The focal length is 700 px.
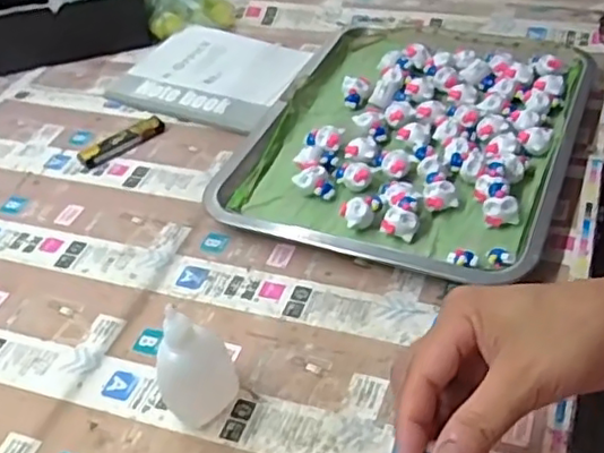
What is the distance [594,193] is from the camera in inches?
20.53

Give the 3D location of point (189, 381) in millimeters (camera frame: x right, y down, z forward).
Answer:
(-64, 89, 412)

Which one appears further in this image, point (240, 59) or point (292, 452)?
point (240, 59)

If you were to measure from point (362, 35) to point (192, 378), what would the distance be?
41.8cm

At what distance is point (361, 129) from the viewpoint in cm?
60.0

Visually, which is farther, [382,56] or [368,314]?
[382,56]

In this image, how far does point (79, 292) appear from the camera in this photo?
1.736ft

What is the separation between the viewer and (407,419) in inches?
12.51

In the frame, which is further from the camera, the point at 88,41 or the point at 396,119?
the point at 88,41

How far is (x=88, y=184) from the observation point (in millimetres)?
621

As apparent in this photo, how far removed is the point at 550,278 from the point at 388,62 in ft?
0.93

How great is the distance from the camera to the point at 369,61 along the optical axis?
27.19 inches

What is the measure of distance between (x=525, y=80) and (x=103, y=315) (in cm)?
40.1

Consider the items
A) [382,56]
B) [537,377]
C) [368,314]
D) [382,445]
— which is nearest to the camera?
[537,377]

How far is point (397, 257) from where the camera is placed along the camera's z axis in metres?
0.48

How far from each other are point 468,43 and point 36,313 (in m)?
0.44

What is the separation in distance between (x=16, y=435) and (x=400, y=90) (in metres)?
0.41

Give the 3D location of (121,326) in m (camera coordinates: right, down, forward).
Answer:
(-0.125, 0.070, 0.502)

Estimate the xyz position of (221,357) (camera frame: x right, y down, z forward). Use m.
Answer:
(-0.047, 0.078, 0.422)

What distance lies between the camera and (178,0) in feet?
2.46

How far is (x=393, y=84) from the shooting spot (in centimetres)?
62.9

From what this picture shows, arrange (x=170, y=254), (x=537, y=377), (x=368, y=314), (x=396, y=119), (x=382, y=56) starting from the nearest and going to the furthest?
(x=537, y=377)
(x=368, y=314)
(x=170, y=254)
(x=396, y=119)
(x=382, y=56)

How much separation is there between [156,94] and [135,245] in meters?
0.19
